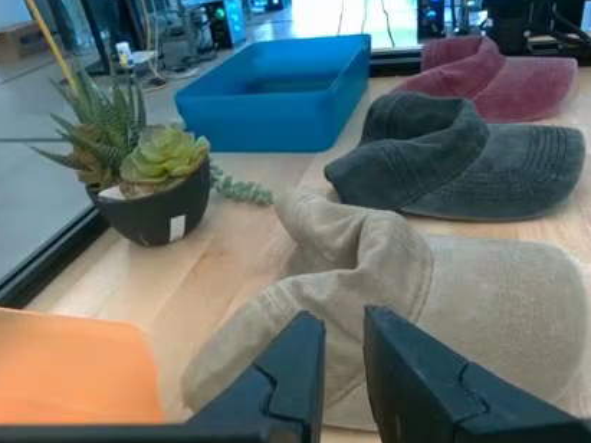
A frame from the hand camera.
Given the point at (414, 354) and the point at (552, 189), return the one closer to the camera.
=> point at (414, 354)
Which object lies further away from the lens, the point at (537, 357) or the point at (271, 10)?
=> point at (271, 10)
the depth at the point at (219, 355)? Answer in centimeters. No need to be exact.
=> 22
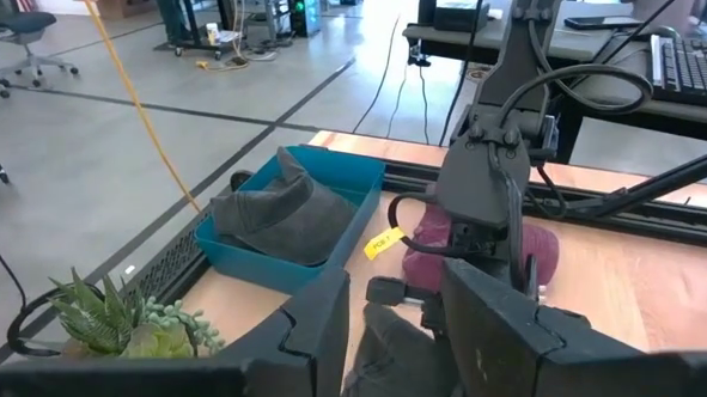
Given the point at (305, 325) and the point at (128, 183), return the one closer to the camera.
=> point at (305, 325)
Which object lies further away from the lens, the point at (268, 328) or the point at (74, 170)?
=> point at (74, 170)
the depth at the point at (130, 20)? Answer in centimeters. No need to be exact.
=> 562
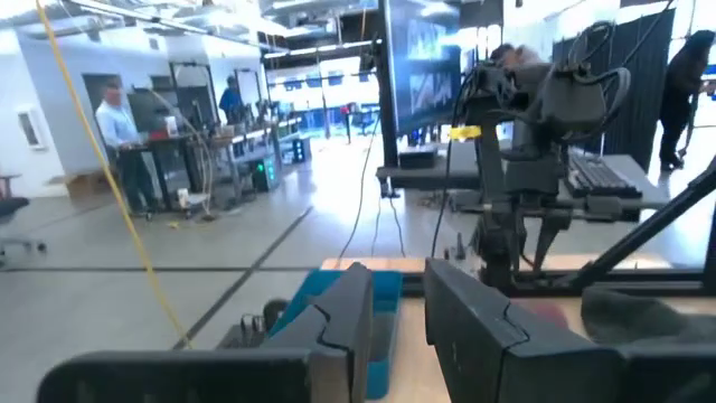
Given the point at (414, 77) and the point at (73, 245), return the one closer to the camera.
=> point at (414, 77)
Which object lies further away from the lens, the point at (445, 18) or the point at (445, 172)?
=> point at (445, 18)
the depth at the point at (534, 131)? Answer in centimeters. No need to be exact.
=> 44
